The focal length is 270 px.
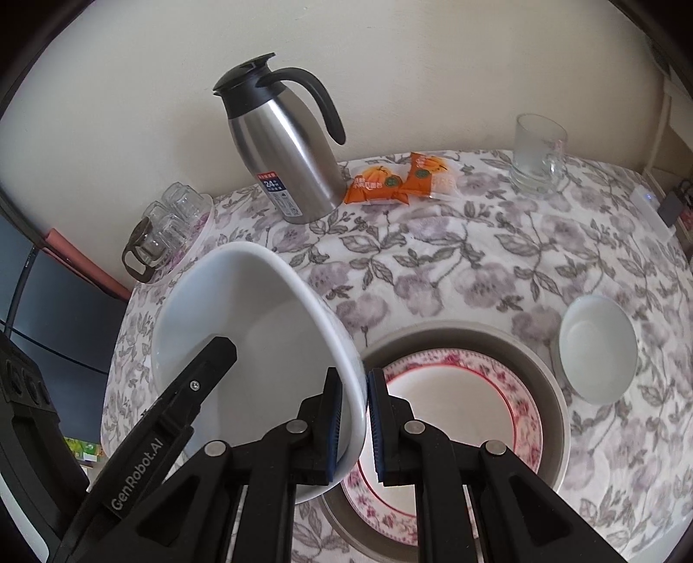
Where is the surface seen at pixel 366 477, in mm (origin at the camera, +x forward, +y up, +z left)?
(209, -159, -14)

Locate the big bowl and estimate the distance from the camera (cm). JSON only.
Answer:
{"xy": [243, 329], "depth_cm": 15.0}

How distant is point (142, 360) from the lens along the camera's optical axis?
42.5cm

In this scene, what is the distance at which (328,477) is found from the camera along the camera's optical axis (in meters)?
0.064

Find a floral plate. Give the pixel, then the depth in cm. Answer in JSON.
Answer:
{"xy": [455, 416], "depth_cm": 22.2}

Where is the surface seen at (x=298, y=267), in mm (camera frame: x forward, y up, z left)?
(384, 55, 78)

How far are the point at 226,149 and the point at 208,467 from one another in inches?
24.41

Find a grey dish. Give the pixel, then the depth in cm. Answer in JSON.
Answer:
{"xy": [550, 390], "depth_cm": 17.4}

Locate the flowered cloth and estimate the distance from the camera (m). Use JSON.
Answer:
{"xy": [433, 269], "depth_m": 0.322}

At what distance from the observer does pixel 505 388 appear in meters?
0.200

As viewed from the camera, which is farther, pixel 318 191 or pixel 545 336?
pixel 318 191

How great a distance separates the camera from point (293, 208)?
1.298 ft

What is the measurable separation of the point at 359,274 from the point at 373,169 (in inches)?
6.88

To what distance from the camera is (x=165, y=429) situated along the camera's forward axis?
0.235 feet

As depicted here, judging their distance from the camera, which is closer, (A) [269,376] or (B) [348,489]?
(A) [269,376]

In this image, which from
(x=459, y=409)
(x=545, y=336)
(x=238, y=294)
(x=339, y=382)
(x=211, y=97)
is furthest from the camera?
(x=211, y=97)

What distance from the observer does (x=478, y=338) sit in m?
0.217

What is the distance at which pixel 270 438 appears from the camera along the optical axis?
69 millimetres

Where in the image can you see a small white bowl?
[598, 351]

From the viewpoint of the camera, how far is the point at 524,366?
0.194m

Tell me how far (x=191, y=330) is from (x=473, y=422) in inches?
9.42

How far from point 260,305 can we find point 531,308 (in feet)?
0.945
